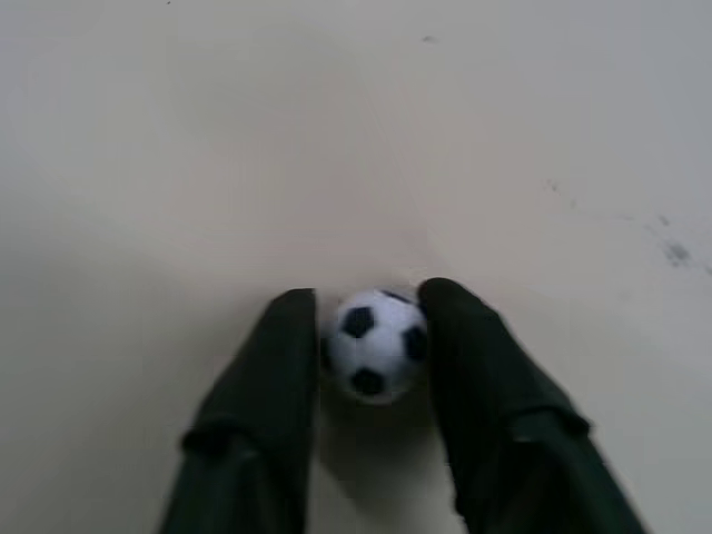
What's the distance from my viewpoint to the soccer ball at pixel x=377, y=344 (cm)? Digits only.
8.0
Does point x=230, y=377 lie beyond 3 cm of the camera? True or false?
true
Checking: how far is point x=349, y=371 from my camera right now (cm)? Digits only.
8.1
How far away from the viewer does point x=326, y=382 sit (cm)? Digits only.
9.5
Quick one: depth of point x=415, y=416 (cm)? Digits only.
9.1
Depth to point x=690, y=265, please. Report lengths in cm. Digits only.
11.8
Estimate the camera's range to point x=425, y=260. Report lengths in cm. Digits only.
11.0
